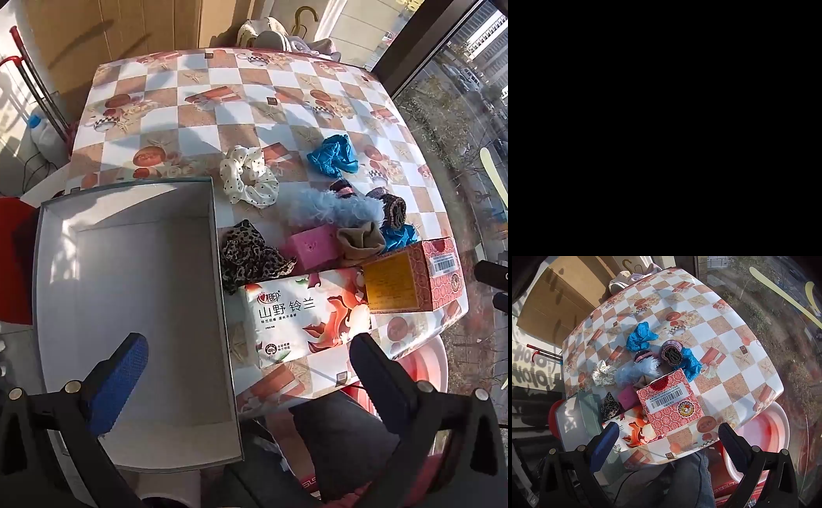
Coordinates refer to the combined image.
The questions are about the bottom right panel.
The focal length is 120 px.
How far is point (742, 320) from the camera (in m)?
0.302
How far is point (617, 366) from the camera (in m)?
0.371
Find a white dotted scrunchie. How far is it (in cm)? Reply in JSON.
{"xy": [602, 372], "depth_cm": 34.1}
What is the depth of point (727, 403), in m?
0.291
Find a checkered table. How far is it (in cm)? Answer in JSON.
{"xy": [725, 352], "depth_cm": 30.8}
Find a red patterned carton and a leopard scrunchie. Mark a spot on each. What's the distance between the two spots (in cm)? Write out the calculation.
Red patterned carton: at (670, 405), depth: about 16.9 cm
Leopard scrunchie: at (609, 406), depth: about 32.2 cm
Offset in the image plane: about 17.9 cm
Depth offset = 32.2 - 16.9 = 15.3 cm
Distance = sqrt(offset in the image plane^2 + depth offset^2) = sqrt(17.9^2 + 15.3^2) = 23.5 cm
